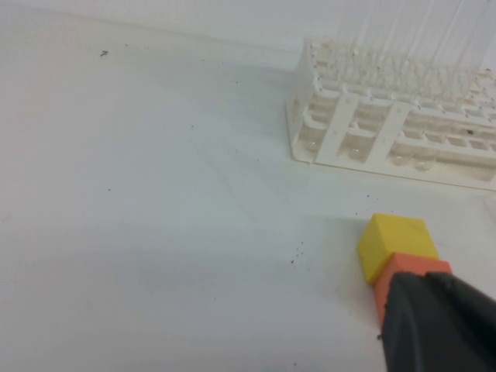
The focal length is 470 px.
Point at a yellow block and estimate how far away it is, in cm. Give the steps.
Location: (390, 234)
Edges: (359, 254), (426, 228)
Span in pixels = sqrt((426 - 359)^2 + (254 - 228)^2) = 72 px
Physical span: about 4.3 cm
Depth = focal length * physical span / span in pixels = 470 * 4.3 / 72 = 28.1 cm
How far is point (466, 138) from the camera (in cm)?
37.8
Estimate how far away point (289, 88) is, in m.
0.502
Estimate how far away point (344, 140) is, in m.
0.392
